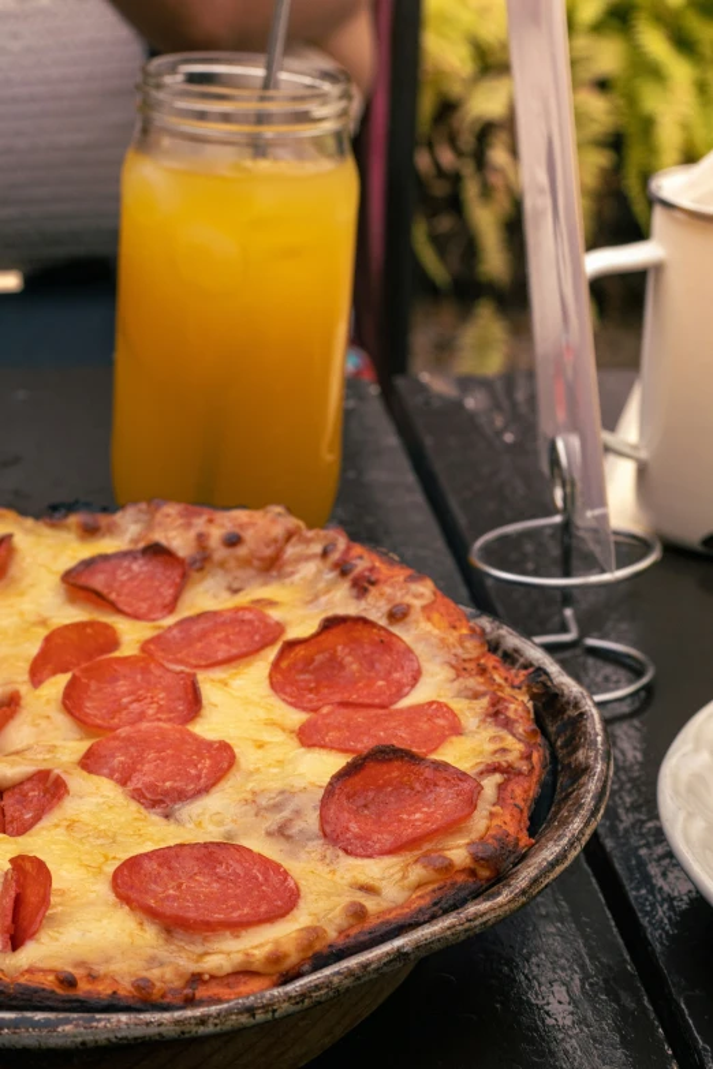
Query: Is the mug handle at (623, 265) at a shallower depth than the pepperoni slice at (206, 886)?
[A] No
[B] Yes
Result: A
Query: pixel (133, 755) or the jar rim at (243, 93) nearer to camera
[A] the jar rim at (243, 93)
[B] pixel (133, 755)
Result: B
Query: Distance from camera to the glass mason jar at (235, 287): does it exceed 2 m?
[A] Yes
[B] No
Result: B
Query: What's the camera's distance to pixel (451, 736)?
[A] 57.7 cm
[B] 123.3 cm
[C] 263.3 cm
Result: A
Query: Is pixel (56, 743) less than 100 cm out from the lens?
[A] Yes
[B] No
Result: A
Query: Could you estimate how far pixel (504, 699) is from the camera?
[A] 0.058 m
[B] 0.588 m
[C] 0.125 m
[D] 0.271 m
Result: B
